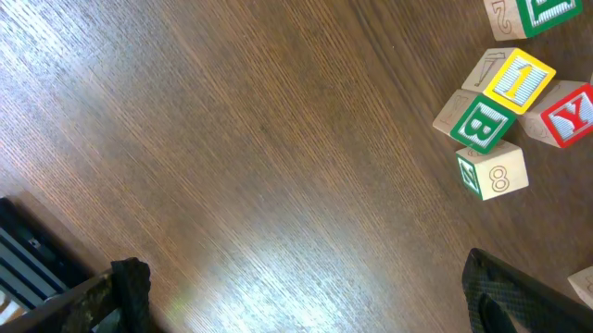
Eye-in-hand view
jaw tip to the green block at <485, 123> distance (millimetres)	163
Aim at the yellow block at <522, 79> image vertical direction	up
fingers to the yellow block at <522, 79> forward along the approach axis (millimetres)	112
fingertip distance (the pale wooden block at <493, 171>) (millimetres)	169
the yellow block at <522, 79> left/right of gripper	right
